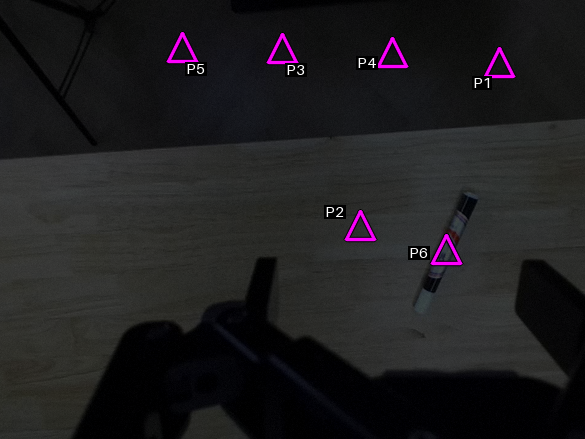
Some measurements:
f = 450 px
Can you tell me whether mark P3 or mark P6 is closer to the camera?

Mark P6

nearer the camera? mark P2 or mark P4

Mark P2

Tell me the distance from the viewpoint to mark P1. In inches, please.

Approximately 43.7 inches

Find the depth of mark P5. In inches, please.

Approximately 45.5 inches

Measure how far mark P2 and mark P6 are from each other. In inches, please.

Approximately 3.8 inches

